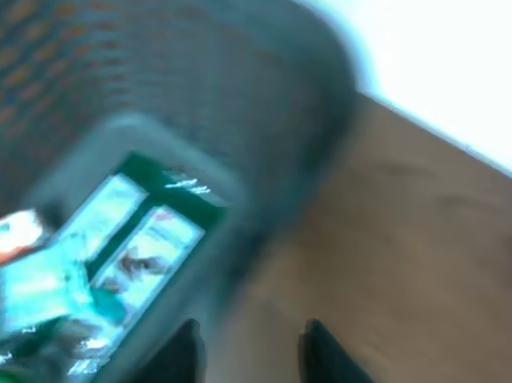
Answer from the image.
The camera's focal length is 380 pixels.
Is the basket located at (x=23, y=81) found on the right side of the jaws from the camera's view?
no
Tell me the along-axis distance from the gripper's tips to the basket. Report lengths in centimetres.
28.9 cm
